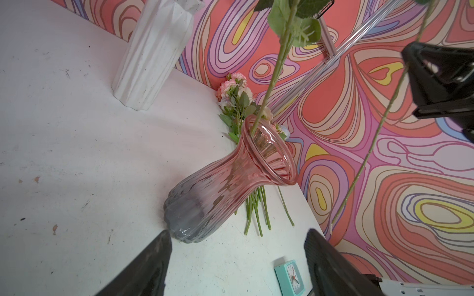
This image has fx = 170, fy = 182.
Input: Does nudging the teal clock toward the left edge of the picture mean closing in on the white vase sideways?
A. no
B. yes
Output: B
Input: The arm nudges the white vase directly toward the teal clock. In which image direction does the white vase move, right or left?
A. left
B. right
Output: B
